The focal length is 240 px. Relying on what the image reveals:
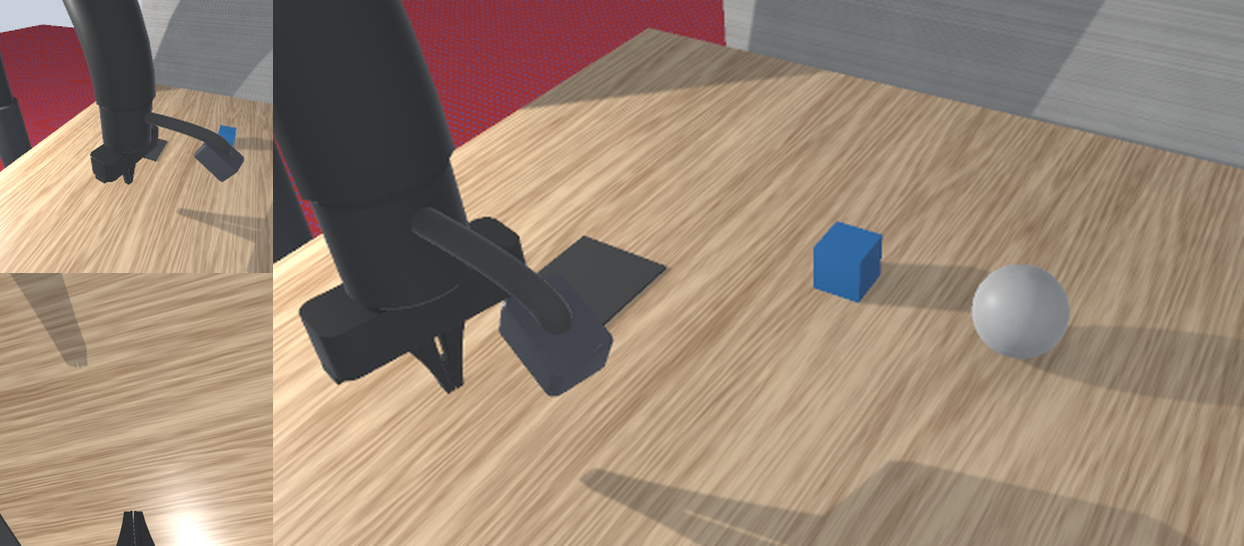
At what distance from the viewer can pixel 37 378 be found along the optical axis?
0.131 m

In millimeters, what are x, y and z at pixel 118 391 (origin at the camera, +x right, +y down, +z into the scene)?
(-10, -11, 138)

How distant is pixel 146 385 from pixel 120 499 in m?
0.092

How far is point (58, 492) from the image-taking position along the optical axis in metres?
0.169

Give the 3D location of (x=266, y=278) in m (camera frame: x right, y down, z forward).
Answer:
(0.062, -0.062, 0.119)

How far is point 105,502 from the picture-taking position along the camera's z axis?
6.95 inches

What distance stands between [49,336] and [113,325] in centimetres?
3.4

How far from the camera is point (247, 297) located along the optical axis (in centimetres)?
12.2

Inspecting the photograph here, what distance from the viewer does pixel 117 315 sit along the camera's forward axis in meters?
0.120

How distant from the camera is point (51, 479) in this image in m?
0.164

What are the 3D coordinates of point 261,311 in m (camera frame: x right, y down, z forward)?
(0.062, -0.049, 0.125)

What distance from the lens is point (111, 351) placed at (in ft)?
0.420

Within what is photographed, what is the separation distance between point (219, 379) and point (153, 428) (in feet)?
0.159

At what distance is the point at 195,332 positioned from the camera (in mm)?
127

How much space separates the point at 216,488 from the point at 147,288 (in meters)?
0.142

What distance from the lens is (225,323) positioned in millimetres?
127
